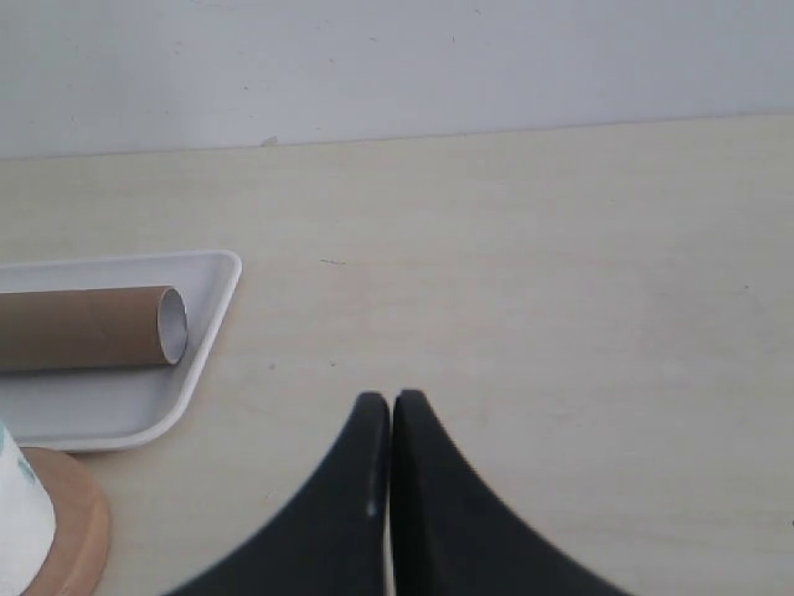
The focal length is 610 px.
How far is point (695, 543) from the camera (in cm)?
27.0
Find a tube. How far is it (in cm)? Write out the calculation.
Location: (87, 328)
Endpoints: (91, 290), (95, 369)
Apparent size = √((95 - 91)² + (369 - 290)²) = 79 px
Physical size ≈ 5.0 cm
Distance from the camera = focal length · physical size / apparent size = 610 · 5.0 / 79 = 38.6 cm
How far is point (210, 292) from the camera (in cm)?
46.3
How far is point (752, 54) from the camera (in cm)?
58.4
